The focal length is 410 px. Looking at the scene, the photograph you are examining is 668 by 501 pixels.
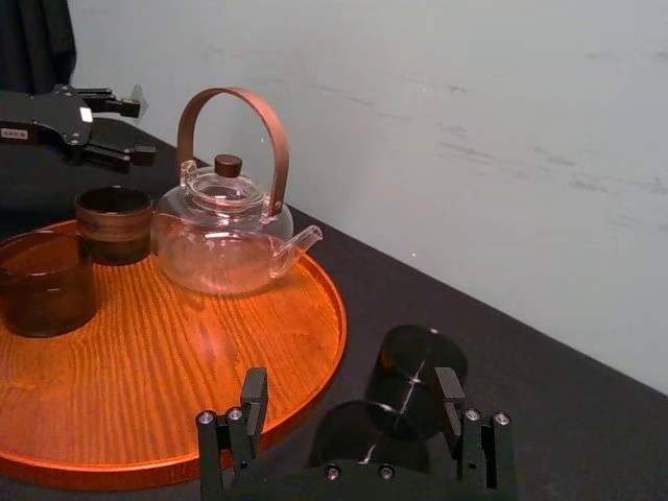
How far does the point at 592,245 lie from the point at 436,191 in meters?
0.179

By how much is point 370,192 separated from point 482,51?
0.700ft

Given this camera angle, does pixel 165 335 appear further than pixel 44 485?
Yes

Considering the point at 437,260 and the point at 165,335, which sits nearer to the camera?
the point at 165,335

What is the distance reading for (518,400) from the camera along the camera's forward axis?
36.4 cm

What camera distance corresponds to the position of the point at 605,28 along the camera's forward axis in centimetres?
37.1

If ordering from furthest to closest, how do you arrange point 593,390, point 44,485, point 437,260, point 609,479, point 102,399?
point 437,260 → point 593,390 → point 609,479 → point 102,399 → point 44,485

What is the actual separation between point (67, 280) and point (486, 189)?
16.57 inches

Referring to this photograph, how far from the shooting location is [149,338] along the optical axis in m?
0.337

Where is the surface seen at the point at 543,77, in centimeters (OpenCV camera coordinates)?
(20.8, -18.0, 40.9)

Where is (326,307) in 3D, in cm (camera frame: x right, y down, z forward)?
(-1.0, 5.2, 42.2)

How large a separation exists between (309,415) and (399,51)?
16.32 inches

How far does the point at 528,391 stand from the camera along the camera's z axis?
37.6 centimetres

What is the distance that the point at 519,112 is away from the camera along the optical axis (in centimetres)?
43.0

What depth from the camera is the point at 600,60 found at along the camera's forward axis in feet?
1.245

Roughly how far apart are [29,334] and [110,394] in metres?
0.088

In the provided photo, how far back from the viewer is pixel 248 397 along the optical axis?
0.159 meters

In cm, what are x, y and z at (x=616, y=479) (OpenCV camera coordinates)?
(21.3, 17.0, 31.0)

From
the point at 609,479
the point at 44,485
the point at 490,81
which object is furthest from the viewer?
the point at 490,81

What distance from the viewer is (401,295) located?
1.554 feet

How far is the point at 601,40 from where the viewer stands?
14.76 inches

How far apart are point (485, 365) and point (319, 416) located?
18.1 centimetres
